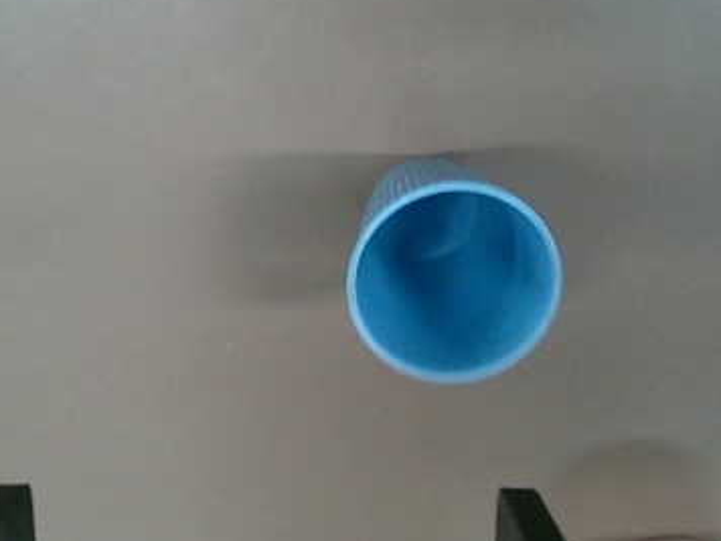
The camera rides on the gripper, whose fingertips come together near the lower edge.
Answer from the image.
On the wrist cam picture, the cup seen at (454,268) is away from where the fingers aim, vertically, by 26mm up.
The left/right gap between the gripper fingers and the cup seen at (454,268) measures 81mm right.
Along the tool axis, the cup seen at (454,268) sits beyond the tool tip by 235mm.
